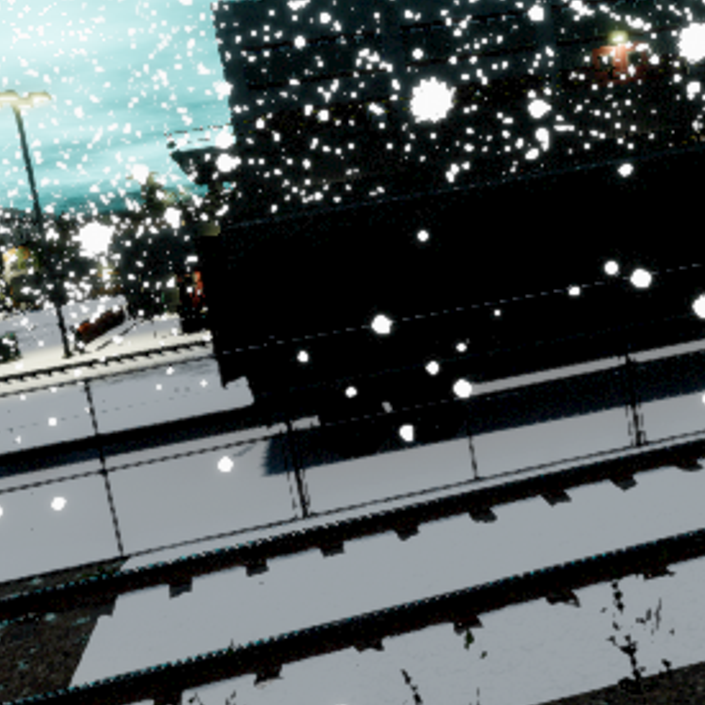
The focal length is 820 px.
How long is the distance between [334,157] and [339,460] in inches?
1189

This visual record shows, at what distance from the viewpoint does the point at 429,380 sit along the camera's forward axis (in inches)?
512

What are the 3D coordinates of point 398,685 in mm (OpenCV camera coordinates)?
(325, 2263, 5749)

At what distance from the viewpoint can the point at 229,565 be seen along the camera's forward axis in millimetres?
8194

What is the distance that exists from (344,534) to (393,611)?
2088mm

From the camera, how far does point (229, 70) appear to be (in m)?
39.7

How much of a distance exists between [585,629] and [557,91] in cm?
3992

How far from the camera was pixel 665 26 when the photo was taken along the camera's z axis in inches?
1650

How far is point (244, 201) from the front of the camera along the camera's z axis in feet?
131

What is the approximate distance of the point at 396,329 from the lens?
12.8 meters

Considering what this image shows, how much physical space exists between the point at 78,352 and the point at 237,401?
61.5 ft

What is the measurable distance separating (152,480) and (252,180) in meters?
28.7

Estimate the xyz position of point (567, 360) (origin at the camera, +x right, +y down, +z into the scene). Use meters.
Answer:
(4.69, 0.11, 17.66)

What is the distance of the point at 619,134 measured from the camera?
4242 cm

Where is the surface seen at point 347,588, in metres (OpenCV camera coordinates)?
(-0.04, 2.05, 7.35)

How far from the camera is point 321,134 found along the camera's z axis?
37.6 m

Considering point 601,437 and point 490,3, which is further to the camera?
point 490,3

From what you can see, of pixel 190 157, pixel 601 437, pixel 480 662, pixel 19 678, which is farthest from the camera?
pixel 190 157

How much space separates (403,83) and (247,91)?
782cm

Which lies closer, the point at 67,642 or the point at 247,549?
the point at 67,642

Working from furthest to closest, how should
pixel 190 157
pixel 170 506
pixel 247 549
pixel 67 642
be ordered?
1. pixel 190 157
2. pixel 170 506
3. pixel 247 549
4. pixel 67 642

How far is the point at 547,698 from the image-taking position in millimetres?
5396

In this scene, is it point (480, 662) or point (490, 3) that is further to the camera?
point (490, 3)
